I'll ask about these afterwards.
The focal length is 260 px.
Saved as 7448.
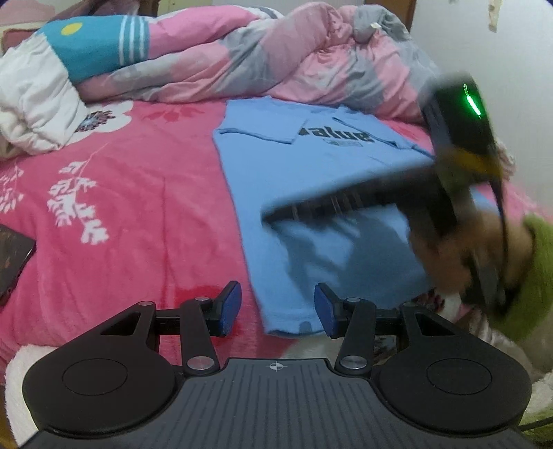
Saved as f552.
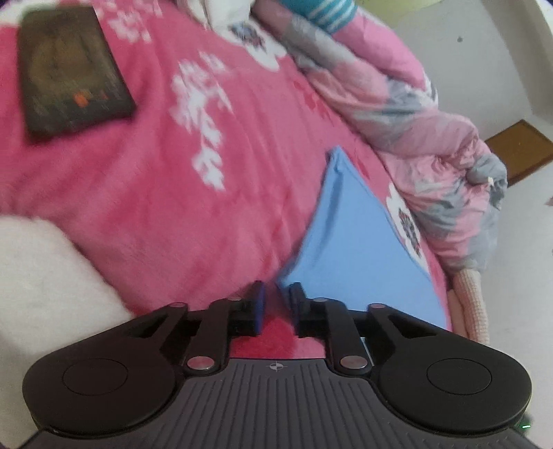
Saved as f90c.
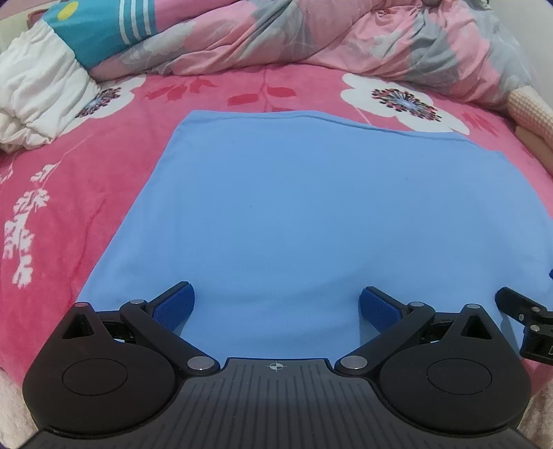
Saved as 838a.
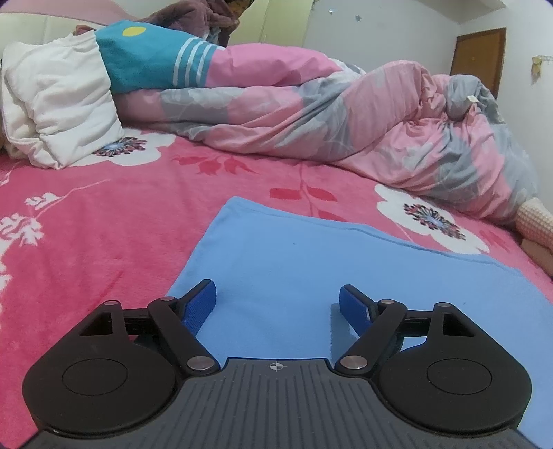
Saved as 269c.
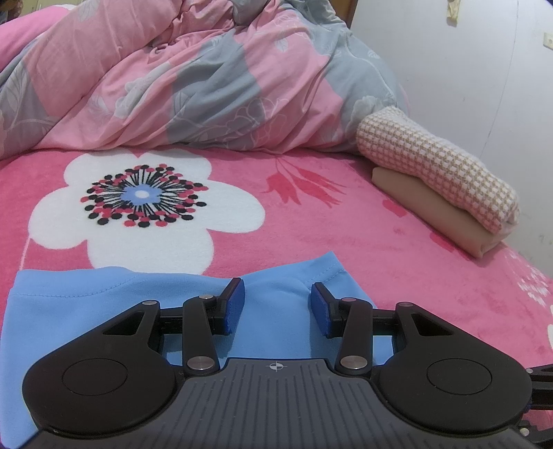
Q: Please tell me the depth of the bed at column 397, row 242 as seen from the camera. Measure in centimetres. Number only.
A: 27
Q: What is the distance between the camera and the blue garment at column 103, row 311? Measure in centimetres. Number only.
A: 10
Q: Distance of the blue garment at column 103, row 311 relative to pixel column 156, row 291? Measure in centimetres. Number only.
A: 3
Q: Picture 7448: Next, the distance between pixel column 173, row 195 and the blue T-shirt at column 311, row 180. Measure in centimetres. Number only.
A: 16
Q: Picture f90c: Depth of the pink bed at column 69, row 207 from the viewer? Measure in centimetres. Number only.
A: 18
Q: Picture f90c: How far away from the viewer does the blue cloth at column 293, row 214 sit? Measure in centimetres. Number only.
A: 18
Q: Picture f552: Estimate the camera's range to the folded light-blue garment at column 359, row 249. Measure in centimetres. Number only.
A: 29
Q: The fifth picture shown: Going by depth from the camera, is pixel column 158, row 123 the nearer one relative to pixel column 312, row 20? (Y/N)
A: Y
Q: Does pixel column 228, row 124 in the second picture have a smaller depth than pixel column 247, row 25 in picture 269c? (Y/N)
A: Y
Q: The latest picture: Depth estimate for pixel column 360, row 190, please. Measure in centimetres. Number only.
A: 37
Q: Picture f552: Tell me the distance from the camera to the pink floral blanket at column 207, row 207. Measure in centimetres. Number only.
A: 16
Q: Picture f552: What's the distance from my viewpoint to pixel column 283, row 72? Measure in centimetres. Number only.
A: 41
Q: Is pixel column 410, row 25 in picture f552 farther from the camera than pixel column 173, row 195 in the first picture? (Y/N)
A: Y
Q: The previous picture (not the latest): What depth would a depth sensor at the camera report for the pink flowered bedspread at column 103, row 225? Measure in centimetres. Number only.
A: 17
